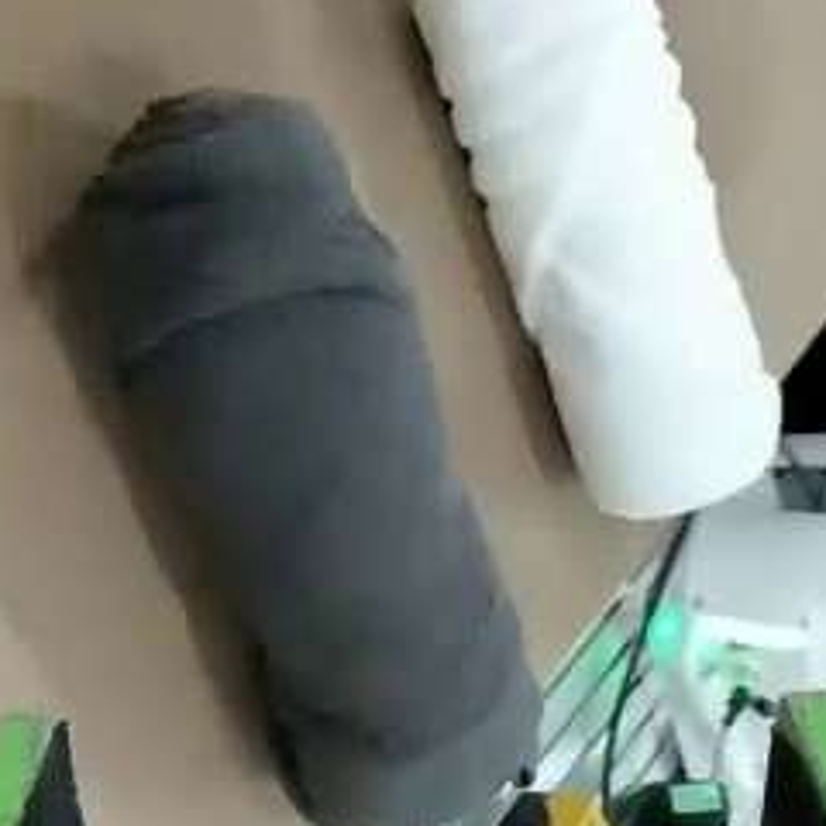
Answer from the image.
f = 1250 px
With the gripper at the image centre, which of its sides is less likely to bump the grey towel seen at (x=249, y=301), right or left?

right

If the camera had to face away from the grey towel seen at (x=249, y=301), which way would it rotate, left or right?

right

